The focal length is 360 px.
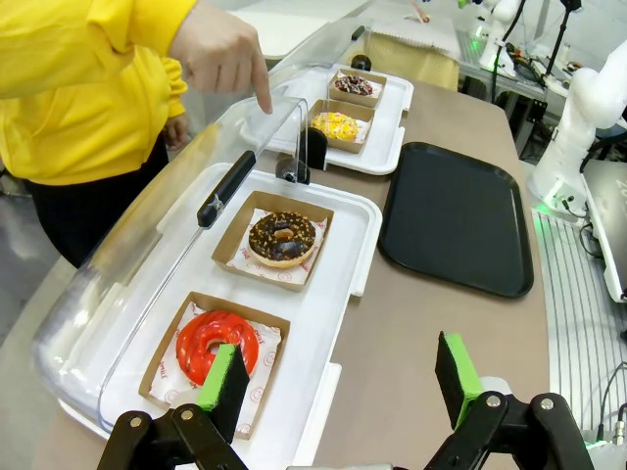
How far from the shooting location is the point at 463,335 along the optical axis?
43.6cm

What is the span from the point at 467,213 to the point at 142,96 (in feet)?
2.044

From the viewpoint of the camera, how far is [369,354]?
41.2 centimetres

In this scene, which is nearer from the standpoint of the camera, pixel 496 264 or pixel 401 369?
pixel 401 369

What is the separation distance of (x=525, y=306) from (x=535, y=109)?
1805 millimetres

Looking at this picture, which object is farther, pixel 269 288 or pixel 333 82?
pixel 333 82

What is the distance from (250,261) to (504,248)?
0.417 metres

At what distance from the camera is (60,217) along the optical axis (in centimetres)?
59.6

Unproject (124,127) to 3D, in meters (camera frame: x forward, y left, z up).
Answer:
(0.565, 0.345, 0.206)

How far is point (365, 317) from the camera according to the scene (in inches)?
17.57

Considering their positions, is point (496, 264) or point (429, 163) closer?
point (496, 264)

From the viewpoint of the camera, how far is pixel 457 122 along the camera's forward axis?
0.818 metres

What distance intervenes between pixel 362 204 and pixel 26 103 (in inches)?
22.84

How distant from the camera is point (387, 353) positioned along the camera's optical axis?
0.414 meters

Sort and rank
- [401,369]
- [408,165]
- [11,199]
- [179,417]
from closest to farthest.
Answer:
[179,417], [401,369], [408,165], [11,199]

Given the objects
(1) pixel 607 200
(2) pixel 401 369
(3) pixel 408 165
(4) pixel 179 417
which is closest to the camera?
(4) pixel 179 417

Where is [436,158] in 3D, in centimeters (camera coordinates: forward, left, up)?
(69.6, -25.6, 17.1)

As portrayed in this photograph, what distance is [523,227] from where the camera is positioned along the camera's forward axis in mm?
576

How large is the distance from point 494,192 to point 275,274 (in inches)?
18.41

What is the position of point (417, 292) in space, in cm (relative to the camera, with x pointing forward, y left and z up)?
(47.7, -14.6, -7.2)

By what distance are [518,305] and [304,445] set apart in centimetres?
37.2

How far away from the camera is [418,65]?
1.533 meters

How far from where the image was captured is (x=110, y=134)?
54.8cm
